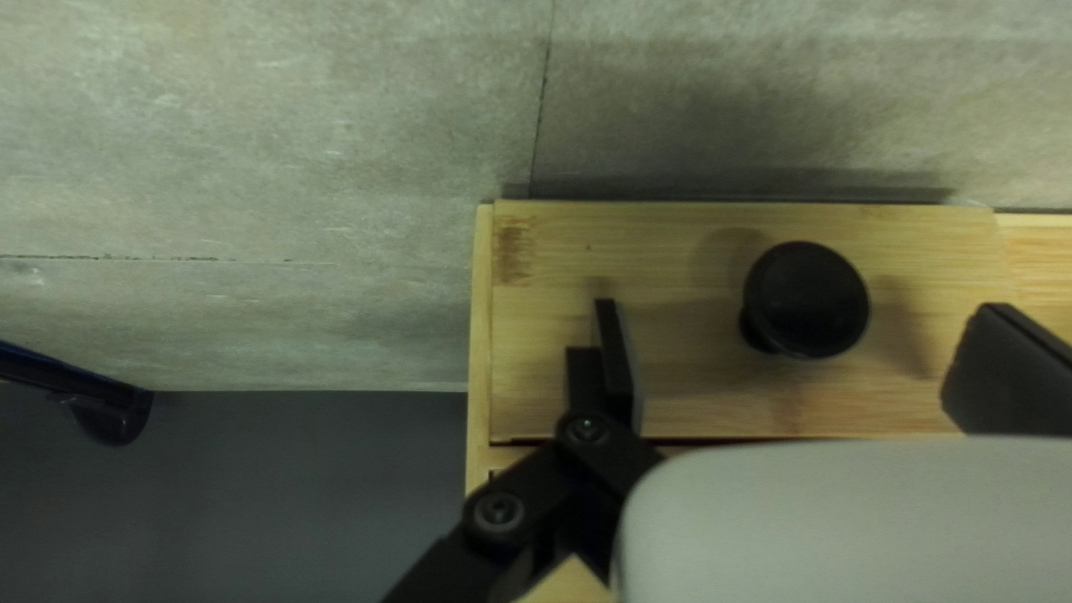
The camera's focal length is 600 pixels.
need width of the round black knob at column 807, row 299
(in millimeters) 33 millimeters
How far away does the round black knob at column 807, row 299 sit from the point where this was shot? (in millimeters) 161 millimeters
